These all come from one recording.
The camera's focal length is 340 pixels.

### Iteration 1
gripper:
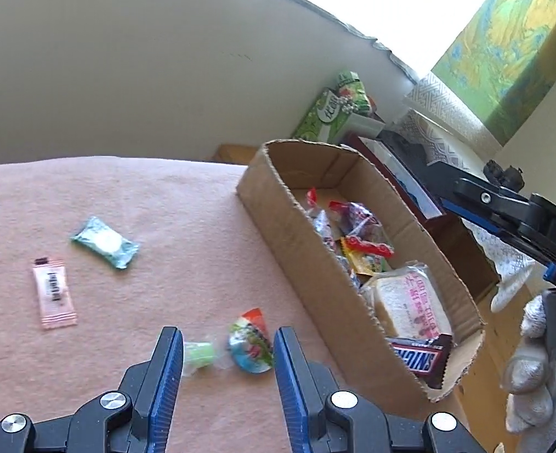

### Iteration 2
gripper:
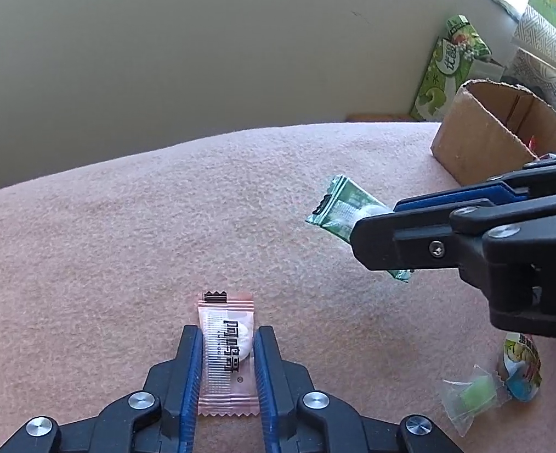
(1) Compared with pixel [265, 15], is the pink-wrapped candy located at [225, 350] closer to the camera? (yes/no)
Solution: Yes.
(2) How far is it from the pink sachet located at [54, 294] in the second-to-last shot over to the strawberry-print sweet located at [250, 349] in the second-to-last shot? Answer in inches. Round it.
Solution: 5 in.
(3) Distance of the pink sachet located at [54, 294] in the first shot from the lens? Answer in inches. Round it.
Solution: 7 in.
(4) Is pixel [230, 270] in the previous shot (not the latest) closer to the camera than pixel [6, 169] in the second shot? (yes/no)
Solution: Yes.
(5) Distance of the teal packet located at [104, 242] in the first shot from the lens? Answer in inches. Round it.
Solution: 8 in.
